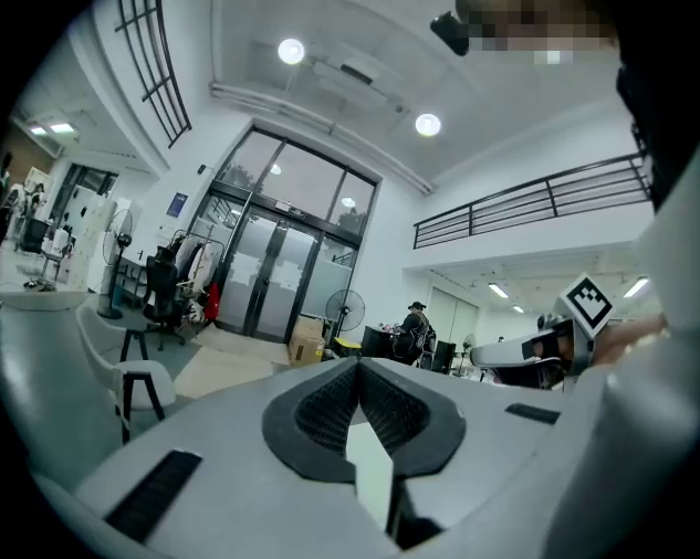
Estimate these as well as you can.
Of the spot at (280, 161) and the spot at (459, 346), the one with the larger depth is the spot at (459, 346).
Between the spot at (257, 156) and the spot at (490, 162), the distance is 5.14 meters.
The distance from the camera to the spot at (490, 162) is 2.50 meters.
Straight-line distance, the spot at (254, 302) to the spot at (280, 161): 3.11 meters.
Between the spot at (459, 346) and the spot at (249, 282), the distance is 6.57 meters.
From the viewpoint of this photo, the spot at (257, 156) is 2.95 meters away.
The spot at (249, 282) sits 2.90 meters from the camera.
